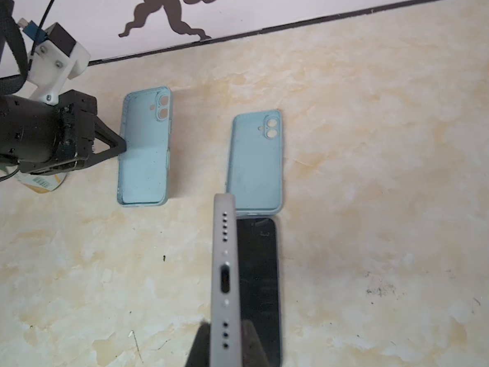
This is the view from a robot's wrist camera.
The empty blue case at (144, 157) lies at a distance from the pale phone at (226, 244) of about 0.295 m.
The z-distance from the camera to the empty blue case at (144, 157) is 0.364 m.
Tip to tip, the empty blue case at (144, 157) measures about 0.149 m.
